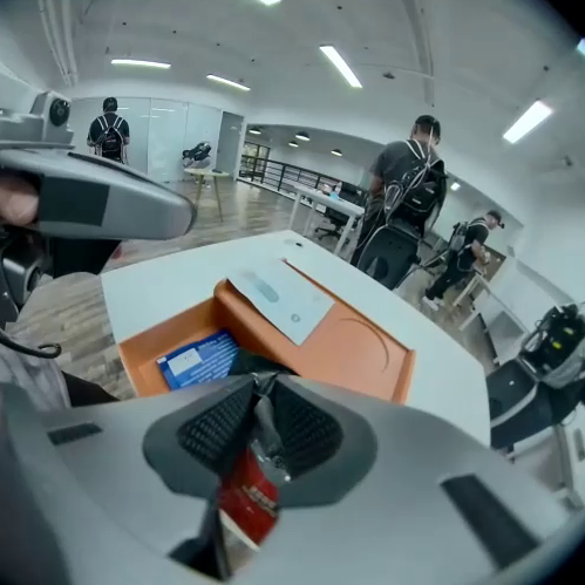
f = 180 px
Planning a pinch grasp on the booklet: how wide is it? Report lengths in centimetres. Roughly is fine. 12 cm
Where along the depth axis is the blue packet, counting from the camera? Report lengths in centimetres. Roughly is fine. 19 cm
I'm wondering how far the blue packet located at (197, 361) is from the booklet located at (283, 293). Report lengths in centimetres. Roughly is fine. 13 cm
